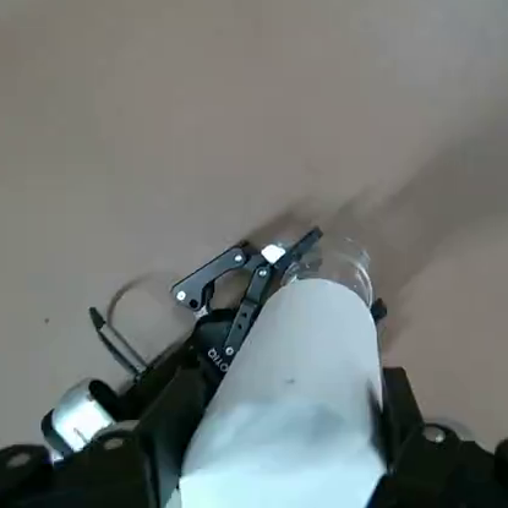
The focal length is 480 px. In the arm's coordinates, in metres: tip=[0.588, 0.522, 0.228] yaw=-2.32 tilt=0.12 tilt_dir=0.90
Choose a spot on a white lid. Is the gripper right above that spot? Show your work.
White lid: pixel (294, 397)
Spot straight below the gripper: (293, 382)
Gap right in the image ~ 0.007 m
Gap up in the image ~ 0.015 m (measured in the arm's xy plane; from this camera angle, the point appears below the landing spot)
Image right, in the arm's axes = (cos(yaw), sin(yaw)) = (cos(-2.32), sin(-2.32)) = (-0.681, -0.732)
Image up, in the arm's axes = (-sin(yaw), cos(yaw)) = (0.732, -0.681)
Move = gap right * image right + gap up * image up = 0.007 * (-0.681, -0.732) + 0.015 * (0.732, -0.681) = (0.006, -0.015) m
Target = tip + move = (0.588, 0.522) + (0.006, -0.015) = (0.594, 0.507) m
Length of the move = sqrt(0.006**2 + (-0.015)**2) = 0.016 m
Lined up (within 0.02 m)? 0.016 < 0.02, so yes
